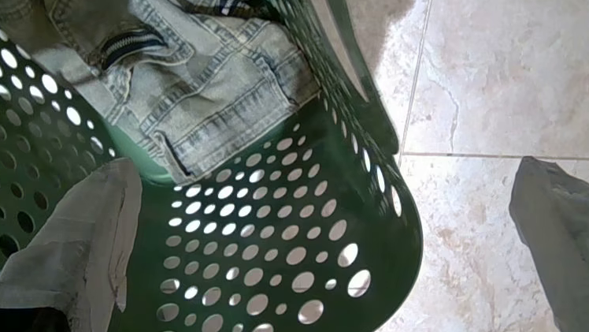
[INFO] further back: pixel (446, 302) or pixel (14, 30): Pixel (446, 302).
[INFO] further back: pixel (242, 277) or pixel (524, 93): Pixel (524, 93).
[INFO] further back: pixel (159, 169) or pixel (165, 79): Pixel (159, 169).
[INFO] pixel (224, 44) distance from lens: 466 millimetres.
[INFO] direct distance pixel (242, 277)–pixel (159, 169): 220 millimetres.
